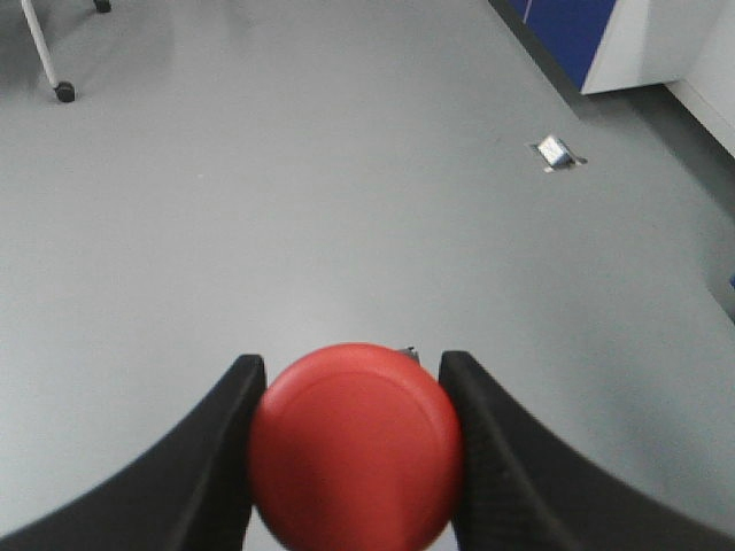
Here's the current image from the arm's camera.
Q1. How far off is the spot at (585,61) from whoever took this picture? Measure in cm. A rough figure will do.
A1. 165 centimetres.

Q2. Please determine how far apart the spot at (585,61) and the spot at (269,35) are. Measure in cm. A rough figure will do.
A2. It's about 104 centimetres.

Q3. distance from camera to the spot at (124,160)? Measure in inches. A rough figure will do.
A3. About 62 inches.

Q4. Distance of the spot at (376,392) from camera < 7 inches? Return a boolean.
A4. true

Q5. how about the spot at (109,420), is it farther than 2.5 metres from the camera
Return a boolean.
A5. false

